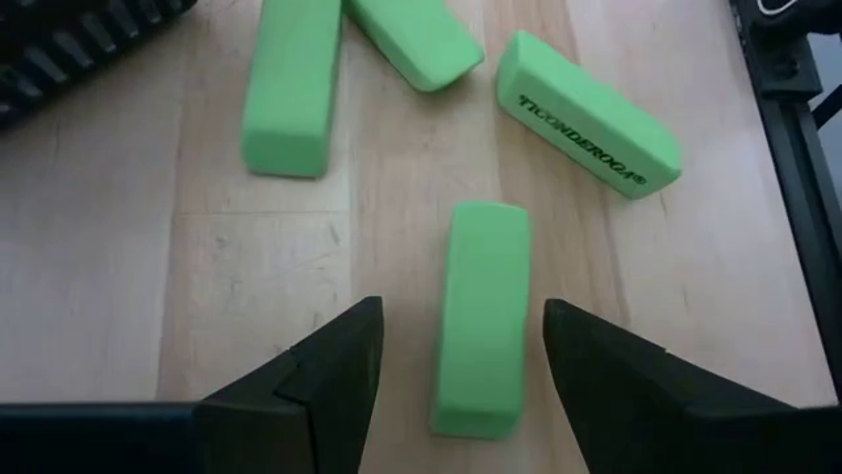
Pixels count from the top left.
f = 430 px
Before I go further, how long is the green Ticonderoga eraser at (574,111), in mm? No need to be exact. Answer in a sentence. In real life, the green Ticonderoga eraser at (574,111) is about 58 millimeters long.
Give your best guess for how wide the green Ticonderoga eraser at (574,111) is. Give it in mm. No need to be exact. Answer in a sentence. The width across the green Ticonderoga eraser at (574,111) works out to 21 millimeters.
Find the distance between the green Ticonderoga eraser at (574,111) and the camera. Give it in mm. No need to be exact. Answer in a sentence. From the lens, the green Ticonderoga eraser at (574,111) is about 114 millimeters away.
